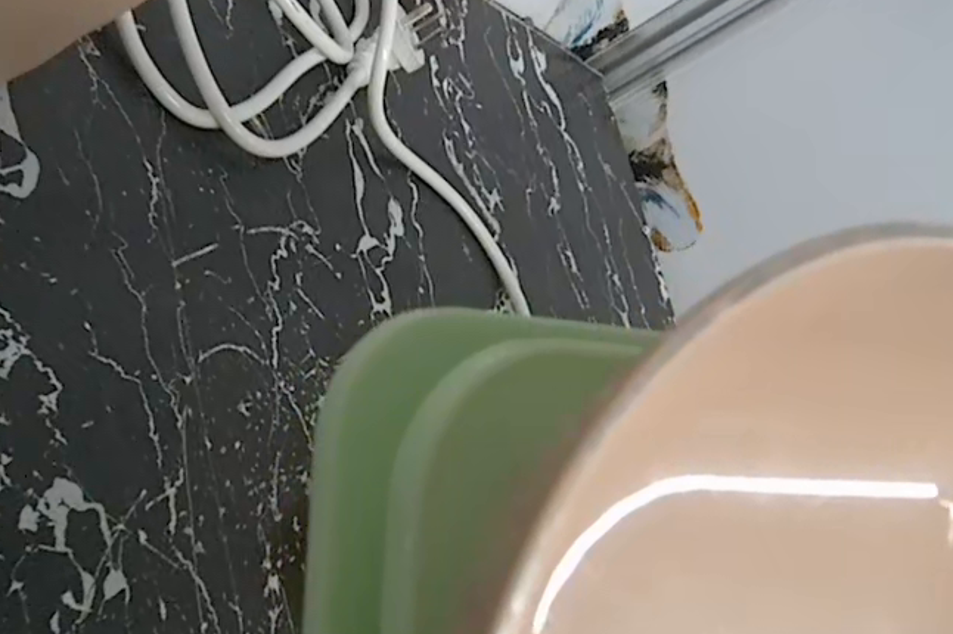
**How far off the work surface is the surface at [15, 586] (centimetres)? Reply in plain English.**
Its height is 0.0cm.

